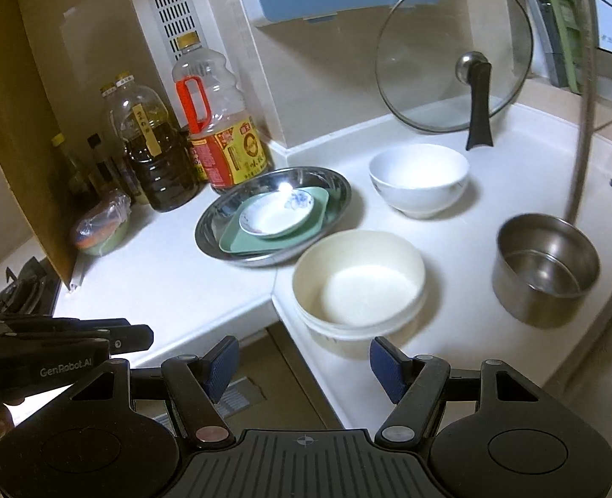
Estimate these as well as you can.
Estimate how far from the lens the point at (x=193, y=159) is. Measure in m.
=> 0.598 m
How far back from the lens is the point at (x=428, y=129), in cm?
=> 55.8 cm
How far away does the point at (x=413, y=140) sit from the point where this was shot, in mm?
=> 565 mm
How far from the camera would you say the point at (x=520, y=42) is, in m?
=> 0.418 m
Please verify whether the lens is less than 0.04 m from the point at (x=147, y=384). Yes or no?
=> no
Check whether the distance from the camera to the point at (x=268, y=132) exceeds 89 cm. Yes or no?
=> no
